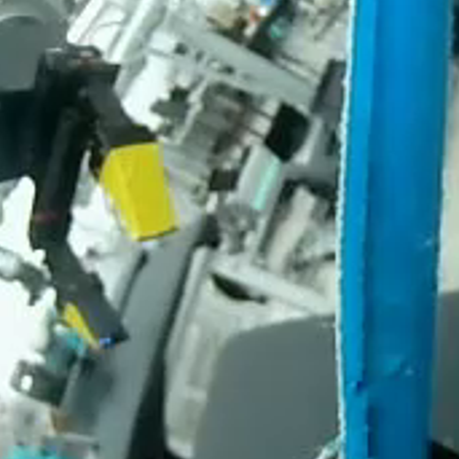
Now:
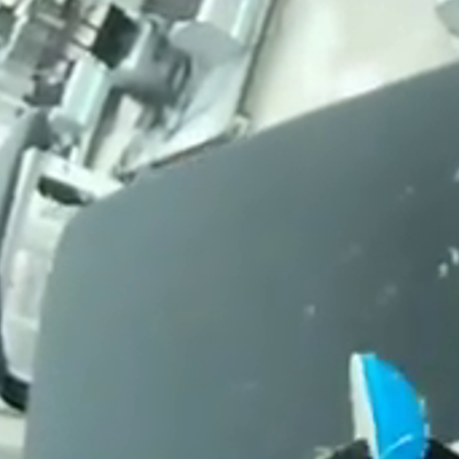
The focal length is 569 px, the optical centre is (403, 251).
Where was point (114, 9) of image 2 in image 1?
[284, 105]
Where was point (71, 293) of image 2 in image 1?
[227, 407]
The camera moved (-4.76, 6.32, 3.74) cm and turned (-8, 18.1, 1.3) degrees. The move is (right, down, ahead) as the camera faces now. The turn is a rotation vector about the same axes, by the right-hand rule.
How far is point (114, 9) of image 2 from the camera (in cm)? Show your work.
Match in image 1: (284, 105)
Lens distortion: too large to triangulate
Depth ≈ 201.3 cm
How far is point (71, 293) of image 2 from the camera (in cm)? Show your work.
Match in image 1: (227, 407)
Lens distortion: too large to triangulate
Depth ≈ 51.7 cm
